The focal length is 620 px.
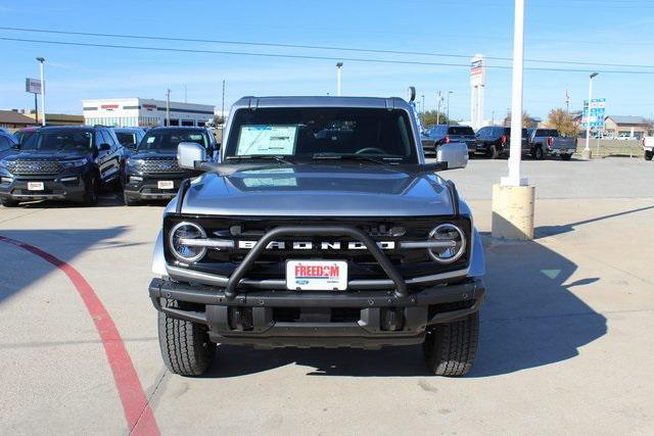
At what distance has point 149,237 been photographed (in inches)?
382

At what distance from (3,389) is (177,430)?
4.43 feet

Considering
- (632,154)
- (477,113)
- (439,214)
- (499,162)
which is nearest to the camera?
(439,214)

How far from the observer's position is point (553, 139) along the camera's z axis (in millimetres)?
32438

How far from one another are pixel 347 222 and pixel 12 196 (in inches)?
457

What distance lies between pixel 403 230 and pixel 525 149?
105ft

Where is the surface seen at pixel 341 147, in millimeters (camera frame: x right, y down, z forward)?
(122, -580, 5098)

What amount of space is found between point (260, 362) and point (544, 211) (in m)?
9.66

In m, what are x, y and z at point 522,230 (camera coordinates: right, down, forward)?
(2.95, 0.19, 9.35)

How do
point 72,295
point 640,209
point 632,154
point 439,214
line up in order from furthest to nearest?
point 632,154 > point 640,209 > point 72,295 > point 439,214

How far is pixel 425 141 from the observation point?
31.8 metres

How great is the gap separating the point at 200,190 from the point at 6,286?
12.6ft

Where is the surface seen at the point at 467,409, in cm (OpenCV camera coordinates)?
(85, 116, 374)

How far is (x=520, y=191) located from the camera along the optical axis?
9.31 meters

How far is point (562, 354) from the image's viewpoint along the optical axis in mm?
4695

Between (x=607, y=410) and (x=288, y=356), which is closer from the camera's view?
(x=607, y=410)

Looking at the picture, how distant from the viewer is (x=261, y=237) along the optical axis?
137 inches

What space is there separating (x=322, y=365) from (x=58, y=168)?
1047cm

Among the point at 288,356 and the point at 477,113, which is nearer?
the point at 288,356

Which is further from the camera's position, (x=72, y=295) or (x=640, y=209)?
(x=640, y=209)

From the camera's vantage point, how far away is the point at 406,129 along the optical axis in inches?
206

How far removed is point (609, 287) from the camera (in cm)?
669

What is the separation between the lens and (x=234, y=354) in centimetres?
470
